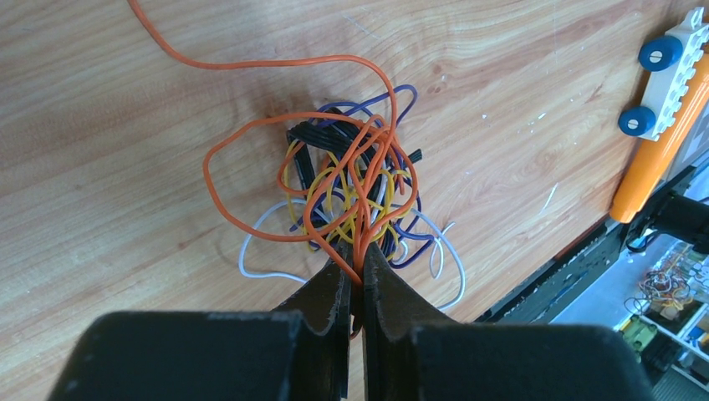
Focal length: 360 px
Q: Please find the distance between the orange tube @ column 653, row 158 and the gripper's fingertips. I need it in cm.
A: 41.4 cm
